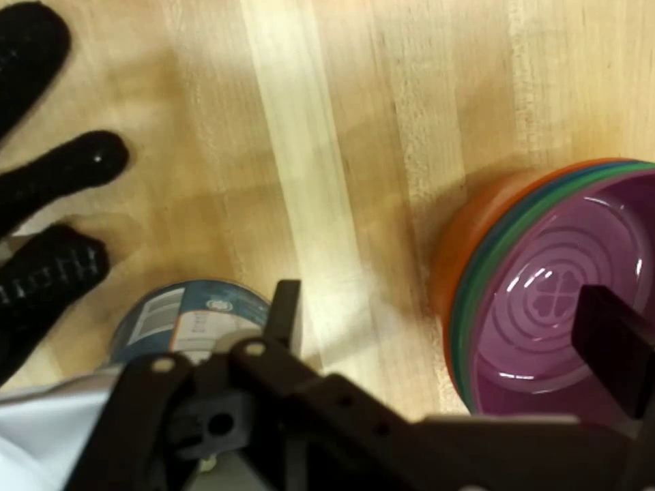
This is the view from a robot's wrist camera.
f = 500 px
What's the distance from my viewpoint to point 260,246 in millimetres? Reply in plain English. Looks like 212 millimeters.
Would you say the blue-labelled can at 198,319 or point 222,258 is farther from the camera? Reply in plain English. Point 222,258 is deeper.
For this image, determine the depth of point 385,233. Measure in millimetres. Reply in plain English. 219 millimeters, roughly.
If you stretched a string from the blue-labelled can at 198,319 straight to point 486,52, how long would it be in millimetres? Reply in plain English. Close to 156 millimeters.
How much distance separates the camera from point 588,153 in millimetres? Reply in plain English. That's 224 millimeters.
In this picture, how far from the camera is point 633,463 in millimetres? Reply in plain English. 72 millimeters or so.
